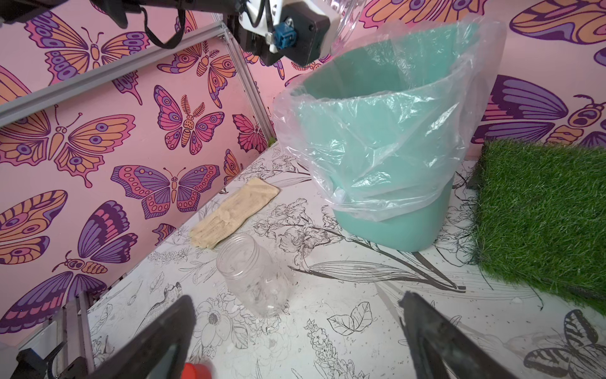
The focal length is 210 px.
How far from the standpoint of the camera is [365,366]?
0.877 ft

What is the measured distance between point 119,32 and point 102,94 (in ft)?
0.50

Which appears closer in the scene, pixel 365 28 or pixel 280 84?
pixel 365 28

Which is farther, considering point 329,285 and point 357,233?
point 357,233

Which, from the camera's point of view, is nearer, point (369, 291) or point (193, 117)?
point (369, 291)

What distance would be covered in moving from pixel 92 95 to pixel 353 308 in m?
0.71

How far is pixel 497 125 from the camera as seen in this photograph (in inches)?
16.52

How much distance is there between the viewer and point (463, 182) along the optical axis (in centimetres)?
41.6

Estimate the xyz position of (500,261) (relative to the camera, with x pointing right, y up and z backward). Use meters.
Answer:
(0.260, -0.091, -0.273)

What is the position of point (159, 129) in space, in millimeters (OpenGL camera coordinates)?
(-403, 153, -620)

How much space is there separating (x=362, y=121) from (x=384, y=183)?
7.3 cm

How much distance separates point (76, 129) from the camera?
0.50 m

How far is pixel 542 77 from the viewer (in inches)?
13.75

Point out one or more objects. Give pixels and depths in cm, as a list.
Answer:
- empty jar [252, 279]: 29.6 cm

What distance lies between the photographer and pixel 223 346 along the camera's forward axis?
0.34 metres

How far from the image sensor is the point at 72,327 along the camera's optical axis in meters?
0.47

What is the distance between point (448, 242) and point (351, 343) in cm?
21.3

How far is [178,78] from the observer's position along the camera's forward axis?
63.2 cm
